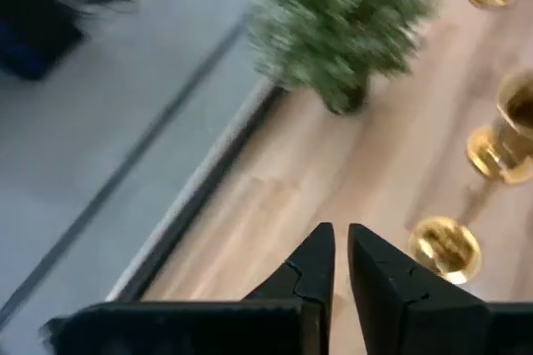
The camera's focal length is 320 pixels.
The approach-axis offset between the TCP and the potted plant at (334, 44) is 19.4 centimeters.
The tool-frame vertical offset from the gripper line to the potted plant at (334, 44) comes out to 7.1 centimeters up.
